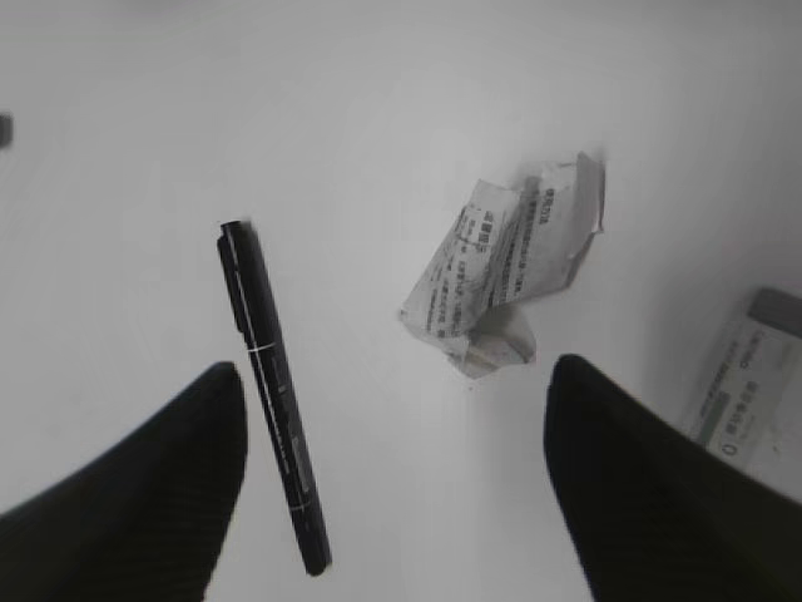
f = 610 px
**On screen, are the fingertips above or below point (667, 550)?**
above

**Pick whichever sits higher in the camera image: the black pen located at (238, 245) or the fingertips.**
the black pen located at (238, 245)

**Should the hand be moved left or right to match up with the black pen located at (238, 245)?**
left

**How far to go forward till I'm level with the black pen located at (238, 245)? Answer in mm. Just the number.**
114

